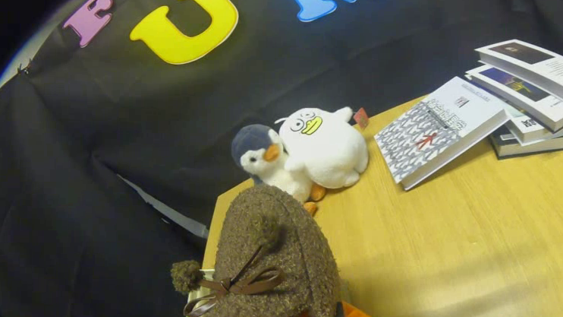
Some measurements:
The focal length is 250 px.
Question: Tell me the distance from the camera to the table at pixel x=520, y=253. Give it in mm. A rough figure will do. Don't use digits.
Answer: One hundred ninety-three millimetres.

Question: Tell me the distance from the camera to the small penguin at pixel x=262, y=154. Give it in mm. A rough figure will do. Don't use digits.
Answer: Four hundred fifty-one millimetres.

Question: Tell me the distance from the camera to the white duck at pixel x=327, y=147. Give it in mm. A rough figure will do. Don't use digits.
Answer: Four hundred fifty-three millimetres.

Question: Tell me the distance from the camera to point x=347, y=216. Give it in mm. A rough figure will do. Don't use digits.
Answer: Four hundred forty-one millimetres.

Question: Tell me the distance from the camera to point x=407, y=294. Give it in mm. A rough figure will do. Don't use digits.
Answer: Two hundred sixty-eight millimetres.

